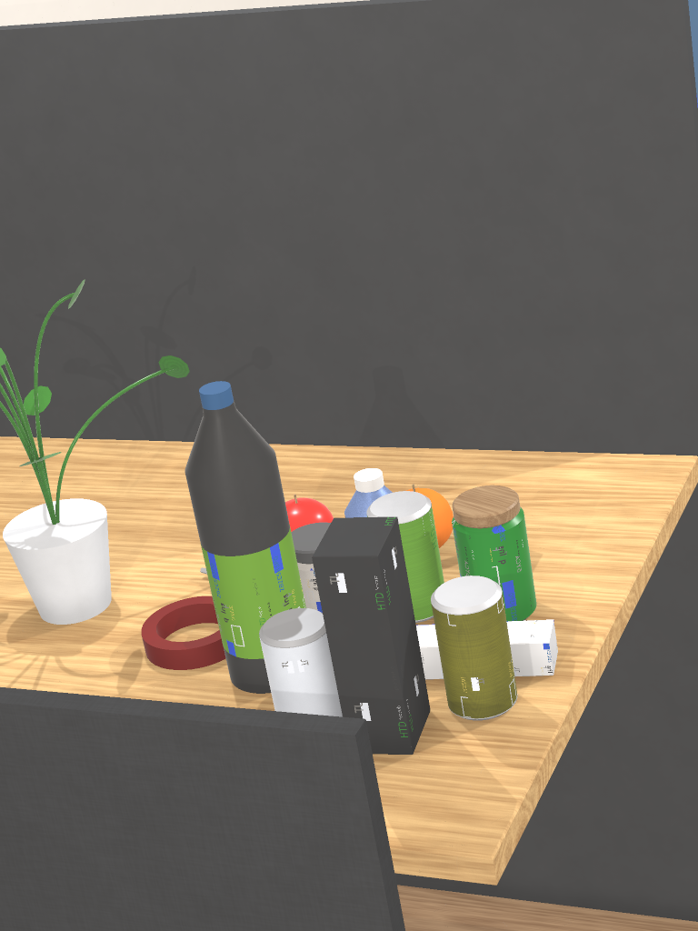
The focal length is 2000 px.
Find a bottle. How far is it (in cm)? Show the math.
Position in the image: (241, 532)
Opposite edges: (200, 546), (289, 527)
Span in the image = √((289 − 200)² + (546 − 527)²) = 91 px
Real span ≈ 8.7 cm
Distance = focal length × real span ÷ span in the image = 2000 × 8.7 ÷ 91 = 191.2 cm
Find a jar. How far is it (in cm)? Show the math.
Position in the image: (495, 545)
Opposite edges: (458, 559), (528, 549)
Span in the image = √((528 − 458)² + (559 − 549)²) = 71 px
Real span ≈ 7.0 cm
Distance = focal length × real span ÷ span in the image = 2000 × 7.0 ÷ 71 = 197.2 cm
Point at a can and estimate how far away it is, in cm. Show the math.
Position in the image: (474, 647)
Opposite edges: (463, 576), (485, 719)
Span in the image = √((485 − 463)² + (719 − 576)²) = 145 px
Real span ≈ 13.4 cm
Distance = focal length × real span ÷ span in the image = 2000 × 13.4 ÷ 145 = 184.8 cm
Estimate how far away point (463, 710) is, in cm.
186.2
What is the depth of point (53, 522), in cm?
214.9
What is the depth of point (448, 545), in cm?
218.3
